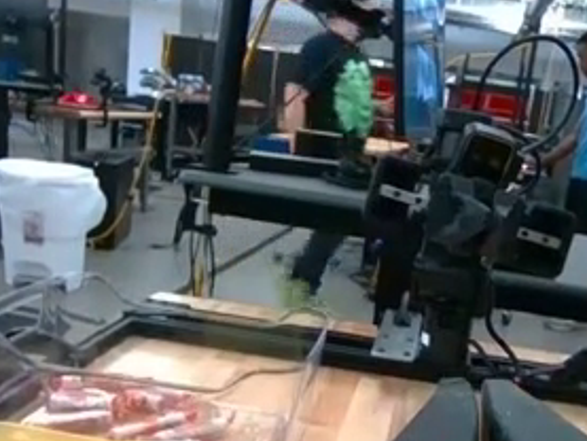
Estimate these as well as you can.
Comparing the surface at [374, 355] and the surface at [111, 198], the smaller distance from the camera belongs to the surface at [374, 355].
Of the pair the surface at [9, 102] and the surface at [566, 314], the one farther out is the surface at [9, 102].
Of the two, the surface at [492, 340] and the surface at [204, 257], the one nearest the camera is the surface at [492, 340].
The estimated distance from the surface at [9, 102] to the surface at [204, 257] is 385.0 cm.
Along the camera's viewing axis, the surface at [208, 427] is 59.9 cm out.
